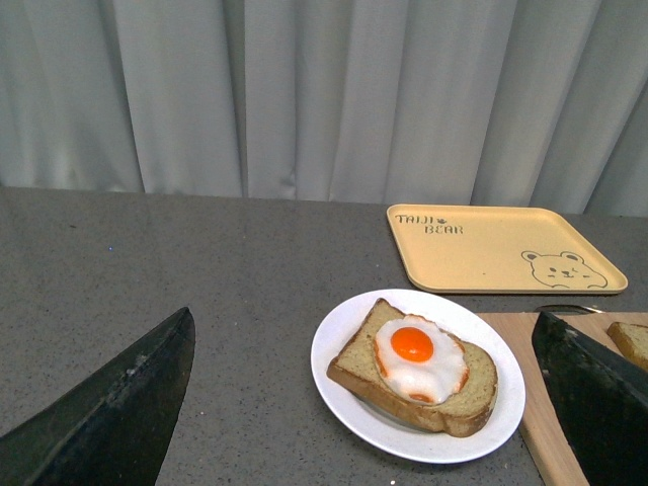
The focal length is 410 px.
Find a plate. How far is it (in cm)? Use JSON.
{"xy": [383, 430], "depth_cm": 33.5}
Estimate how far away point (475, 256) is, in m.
0.611
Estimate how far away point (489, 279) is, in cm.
56.2
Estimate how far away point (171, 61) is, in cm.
59.9
